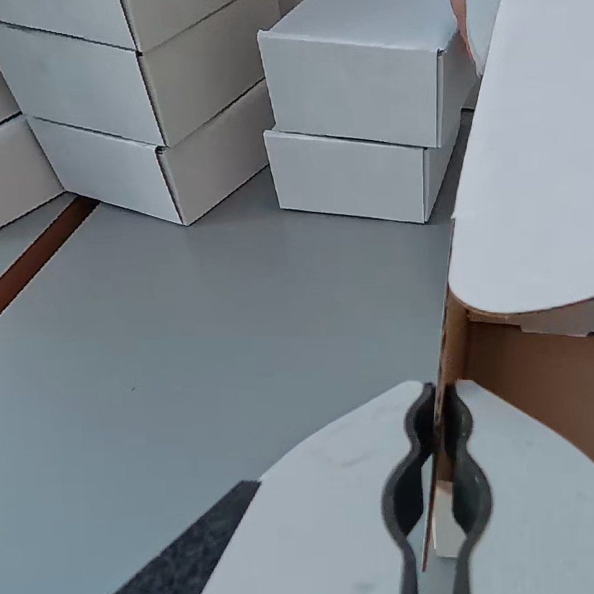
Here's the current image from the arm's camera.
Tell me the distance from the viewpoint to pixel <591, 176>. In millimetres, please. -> 114 mm.
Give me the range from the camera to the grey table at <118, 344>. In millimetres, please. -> 361 mm.
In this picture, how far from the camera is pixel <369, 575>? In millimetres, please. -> 71 mm.
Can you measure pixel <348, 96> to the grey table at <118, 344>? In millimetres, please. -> 195 mm.
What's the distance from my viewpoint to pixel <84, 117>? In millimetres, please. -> 434 mm.
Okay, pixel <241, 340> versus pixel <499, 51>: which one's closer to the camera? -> Pixel <499, 51>.
